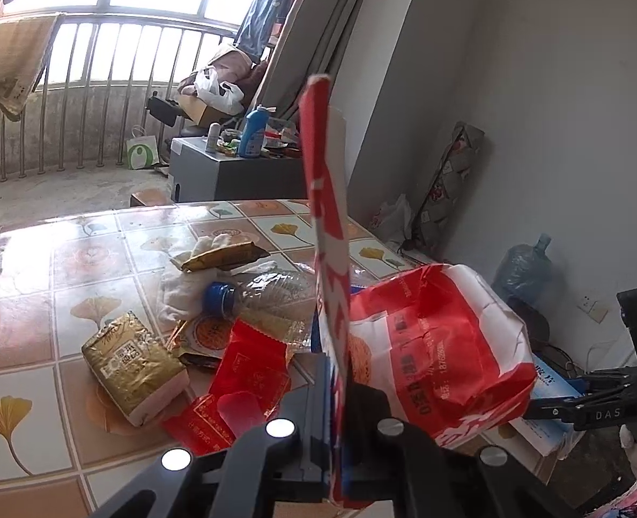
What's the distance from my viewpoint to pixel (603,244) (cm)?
115.7 centimeters
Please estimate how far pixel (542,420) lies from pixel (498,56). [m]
1.866 meters
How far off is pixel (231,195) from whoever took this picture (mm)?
1138 millimeters
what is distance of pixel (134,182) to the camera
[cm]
174.7 centimeters
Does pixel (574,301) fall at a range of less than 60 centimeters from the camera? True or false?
false
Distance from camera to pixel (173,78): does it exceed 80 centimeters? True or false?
true
